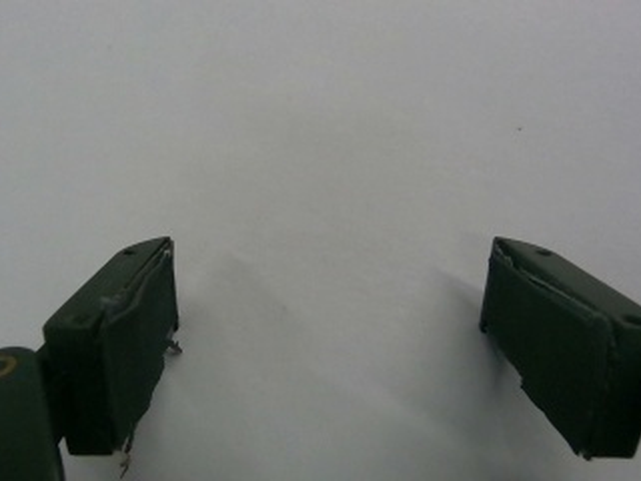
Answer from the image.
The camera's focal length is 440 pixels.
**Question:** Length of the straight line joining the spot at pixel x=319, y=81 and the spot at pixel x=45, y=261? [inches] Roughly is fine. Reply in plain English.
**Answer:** Straight-line distance, the spot at pixel x=319, y=81 to the spot at pixel x=45, y=261: 4 inches.

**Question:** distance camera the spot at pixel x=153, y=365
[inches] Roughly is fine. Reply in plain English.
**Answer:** The scene depth at the spot at pixel x=153, y=365 is 3 inches.

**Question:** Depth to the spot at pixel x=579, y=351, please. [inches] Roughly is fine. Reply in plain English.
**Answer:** The depth of the spot at pixel x=579, y=351 is 3 inches.

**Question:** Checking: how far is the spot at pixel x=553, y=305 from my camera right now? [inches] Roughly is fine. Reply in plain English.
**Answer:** From where the picture was taken, the spot at pixel x=553, y=305 is about 3 inches away.

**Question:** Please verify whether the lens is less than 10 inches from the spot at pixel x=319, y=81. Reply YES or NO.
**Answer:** YES.

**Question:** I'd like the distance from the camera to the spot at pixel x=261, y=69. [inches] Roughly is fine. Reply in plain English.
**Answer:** Along the camera's viewing axis, the spot at pixel x=261, y=69 is 6 inches out.

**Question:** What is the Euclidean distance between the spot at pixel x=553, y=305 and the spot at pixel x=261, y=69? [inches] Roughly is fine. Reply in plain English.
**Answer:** A straight line from the spot at pixel x=553, y=305 to the spot at pixel x=261, y=69 would be 5 inches long.

